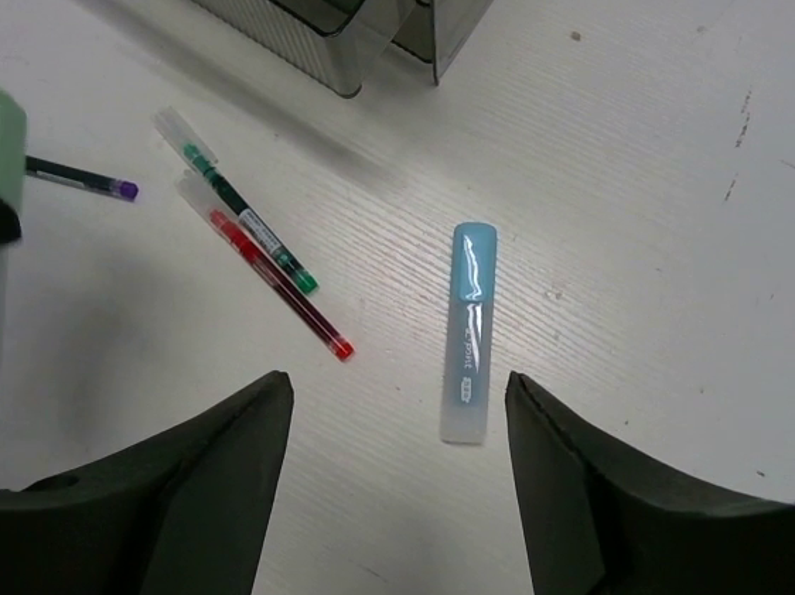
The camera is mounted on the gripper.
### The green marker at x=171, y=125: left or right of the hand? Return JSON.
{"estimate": "left"}

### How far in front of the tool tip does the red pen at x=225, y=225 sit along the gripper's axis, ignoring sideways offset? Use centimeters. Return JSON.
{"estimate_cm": 15.8}

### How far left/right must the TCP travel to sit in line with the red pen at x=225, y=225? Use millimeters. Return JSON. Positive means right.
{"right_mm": -106}

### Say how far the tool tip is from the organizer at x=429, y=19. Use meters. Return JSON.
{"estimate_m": 0.215}

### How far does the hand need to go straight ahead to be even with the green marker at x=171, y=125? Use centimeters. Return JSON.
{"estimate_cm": 21.7}

